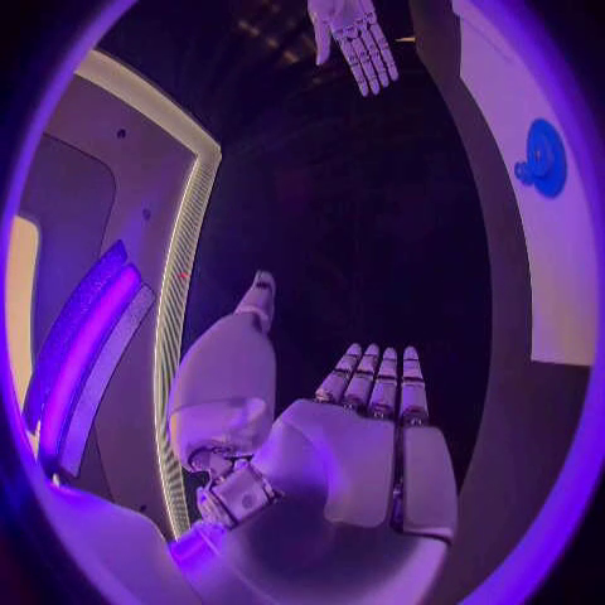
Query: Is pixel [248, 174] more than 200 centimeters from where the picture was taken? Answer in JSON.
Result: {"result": false}
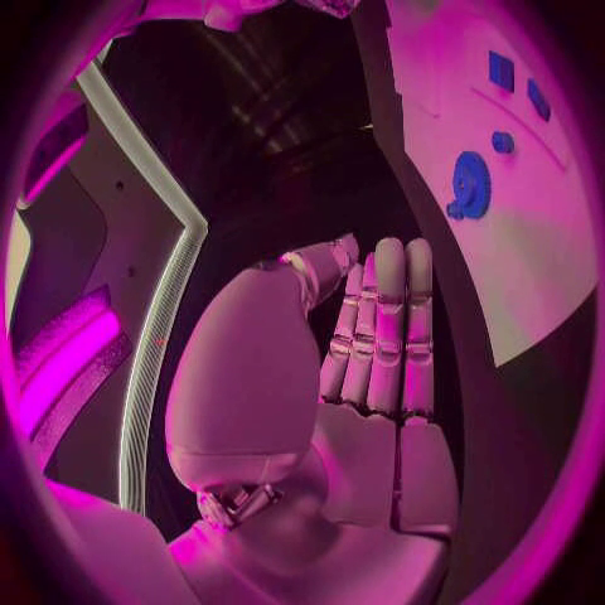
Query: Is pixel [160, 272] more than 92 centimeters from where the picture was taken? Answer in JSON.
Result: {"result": true}
